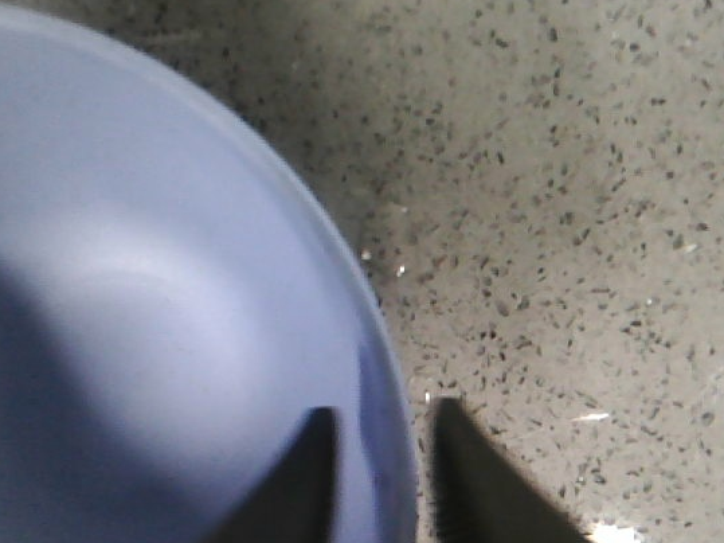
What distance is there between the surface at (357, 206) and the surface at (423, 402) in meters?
0.05 metres
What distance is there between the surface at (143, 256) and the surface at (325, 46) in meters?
0.07 metres
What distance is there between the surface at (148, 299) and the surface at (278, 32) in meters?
0.07 metres
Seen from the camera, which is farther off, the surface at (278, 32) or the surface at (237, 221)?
the surface at (278, 32)
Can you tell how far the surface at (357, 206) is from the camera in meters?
0.17 metres
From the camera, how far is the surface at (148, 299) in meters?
0.16 metres
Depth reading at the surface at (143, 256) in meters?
0.16 metres
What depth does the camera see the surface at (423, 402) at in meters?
0.17 metres
